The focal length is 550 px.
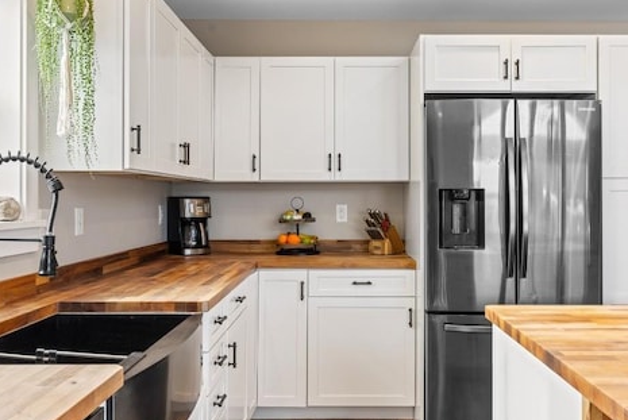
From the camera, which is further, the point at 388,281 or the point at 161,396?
the point at 388,281

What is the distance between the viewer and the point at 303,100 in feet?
11.1

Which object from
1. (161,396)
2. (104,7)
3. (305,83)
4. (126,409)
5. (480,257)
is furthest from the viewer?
(305,83)

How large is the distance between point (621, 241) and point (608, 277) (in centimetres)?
22

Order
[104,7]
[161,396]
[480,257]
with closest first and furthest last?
[161,396] < [104,7] < [480,257]

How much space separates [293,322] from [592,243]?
1657 mm

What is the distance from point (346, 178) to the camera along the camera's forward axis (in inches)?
132

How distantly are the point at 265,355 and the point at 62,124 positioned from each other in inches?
68.6

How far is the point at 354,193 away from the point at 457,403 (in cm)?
147

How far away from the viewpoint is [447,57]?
2948 mm

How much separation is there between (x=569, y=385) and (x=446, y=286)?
1743 millimetres

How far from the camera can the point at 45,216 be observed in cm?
209

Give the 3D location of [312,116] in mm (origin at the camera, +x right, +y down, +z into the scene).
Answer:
(-6, -578, 3370)

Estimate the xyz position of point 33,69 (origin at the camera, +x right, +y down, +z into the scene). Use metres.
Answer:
(-1.01, -0.51, 2.00)

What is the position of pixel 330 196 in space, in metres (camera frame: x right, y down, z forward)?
(0.11, -0.09, 3.69)

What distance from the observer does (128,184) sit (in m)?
2.93

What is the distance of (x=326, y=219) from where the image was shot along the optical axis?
12.1ft

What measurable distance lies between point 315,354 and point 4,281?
1.71 m

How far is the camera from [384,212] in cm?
364

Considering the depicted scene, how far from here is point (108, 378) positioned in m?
1.08

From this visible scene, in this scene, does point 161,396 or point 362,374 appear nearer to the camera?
point 161,396

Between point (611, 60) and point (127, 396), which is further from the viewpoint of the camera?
point (611, 60)

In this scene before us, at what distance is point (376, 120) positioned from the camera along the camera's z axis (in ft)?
10.9
